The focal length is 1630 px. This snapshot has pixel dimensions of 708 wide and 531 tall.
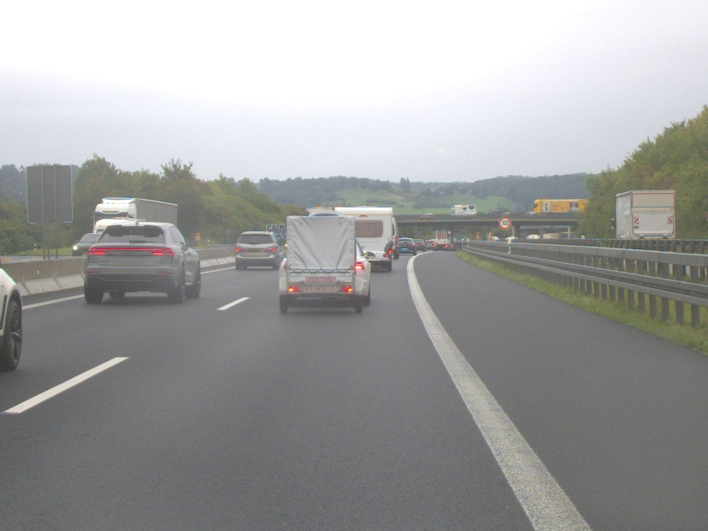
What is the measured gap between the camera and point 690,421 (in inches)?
513

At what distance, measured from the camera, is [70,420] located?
13.3 m

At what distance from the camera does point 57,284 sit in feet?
127

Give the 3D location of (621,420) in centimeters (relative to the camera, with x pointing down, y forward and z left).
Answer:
(123, 1310, -215)

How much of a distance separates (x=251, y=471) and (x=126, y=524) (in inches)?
73.6

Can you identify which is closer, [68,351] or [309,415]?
[309,415]

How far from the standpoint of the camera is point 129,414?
13.4 metres

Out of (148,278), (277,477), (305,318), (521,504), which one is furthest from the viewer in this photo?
(148,278)

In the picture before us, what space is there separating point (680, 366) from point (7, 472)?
10143mm

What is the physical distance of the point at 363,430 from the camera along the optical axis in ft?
41.0

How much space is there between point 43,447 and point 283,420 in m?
2.28

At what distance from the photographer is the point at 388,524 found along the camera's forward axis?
8551 millimetres

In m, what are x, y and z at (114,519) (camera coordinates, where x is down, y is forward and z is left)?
(1.32, 8.55, 1.25)

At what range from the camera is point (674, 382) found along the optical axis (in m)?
16.5

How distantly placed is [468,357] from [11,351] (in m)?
5.67

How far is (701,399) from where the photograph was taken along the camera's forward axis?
15.0m

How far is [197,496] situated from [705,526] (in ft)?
9.60

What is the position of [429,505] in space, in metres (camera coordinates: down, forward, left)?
(1.35, 9.26, -0.43)

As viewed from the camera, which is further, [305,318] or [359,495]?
[305,318]

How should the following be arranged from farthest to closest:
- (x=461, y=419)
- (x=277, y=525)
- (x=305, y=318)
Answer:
(x=305, y=318) > (x=461, y=419) > (x=277, y=525)

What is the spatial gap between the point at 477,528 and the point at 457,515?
1.79ft

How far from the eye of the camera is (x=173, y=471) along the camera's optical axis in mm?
10582

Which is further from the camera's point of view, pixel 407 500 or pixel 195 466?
pixel 195 466
